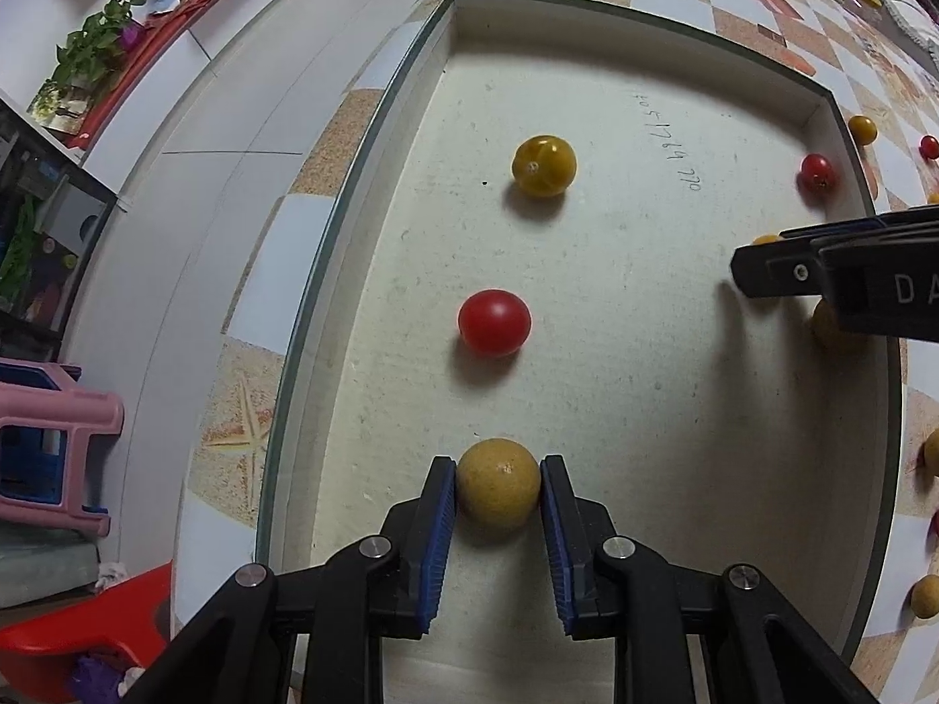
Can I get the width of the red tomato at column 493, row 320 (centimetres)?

2.2

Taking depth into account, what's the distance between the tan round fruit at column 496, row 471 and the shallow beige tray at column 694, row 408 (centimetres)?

7.5

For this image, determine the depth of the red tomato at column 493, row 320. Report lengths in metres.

0.119

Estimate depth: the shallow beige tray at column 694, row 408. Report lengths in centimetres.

13.2

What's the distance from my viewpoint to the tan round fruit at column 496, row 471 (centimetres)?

10.4

